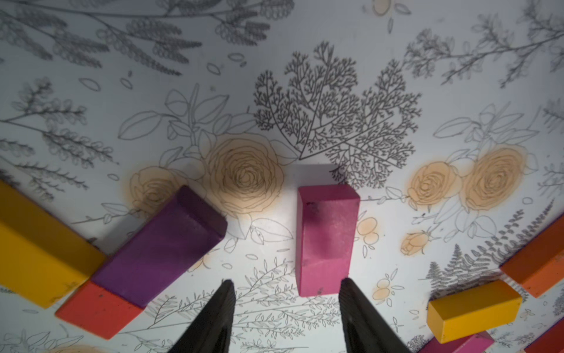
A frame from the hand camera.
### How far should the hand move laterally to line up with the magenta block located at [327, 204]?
Right by 0.020 metres

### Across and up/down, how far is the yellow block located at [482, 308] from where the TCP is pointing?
Right by 0.143 metres and down by 0.057 metres

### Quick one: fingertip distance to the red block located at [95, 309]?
Approximately 0.098 metres

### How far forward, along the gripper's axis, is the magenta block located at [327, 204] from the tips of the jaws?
Approximately 0.015 metres

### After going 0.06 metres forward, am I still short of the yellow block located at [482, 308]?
No

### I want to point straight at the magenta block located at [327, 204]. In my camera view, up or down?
Up

